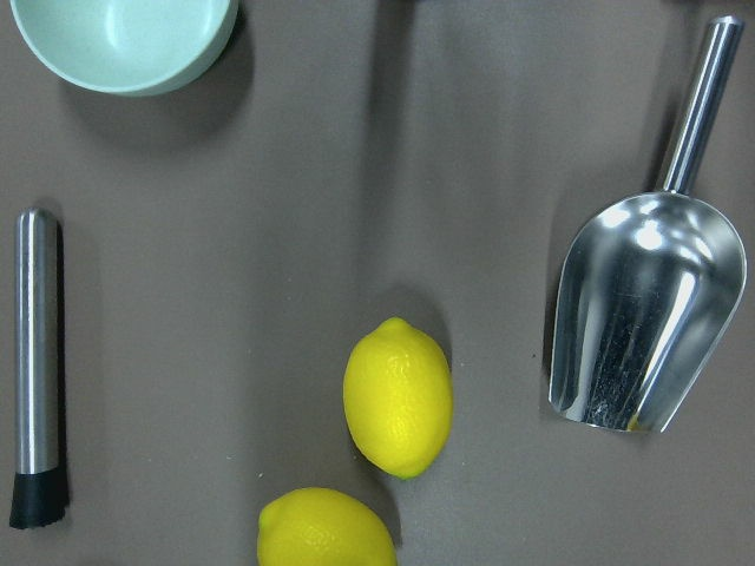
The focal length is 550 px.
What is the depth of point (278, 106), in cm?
35.9
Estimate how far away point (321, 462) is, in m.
0.361
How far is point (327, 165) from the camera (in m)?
0.357
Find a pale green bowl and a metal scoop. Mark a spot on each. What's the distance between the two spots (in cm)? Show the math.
Pale green bowl: pixel (130, 47), depth: about 36.0 cm
Metal scoop: pixel (654, 271), depth: about 31.0 cm
Difference in the image plane: about 35.4 cm
Depth difference = 36.0 - 31.0 = 5.0 cm
Distance = sqrt(difference in the image plane^2 + depth difference^2) = sqrt(35.4^2 + 5.0^2) = 35.8 cm
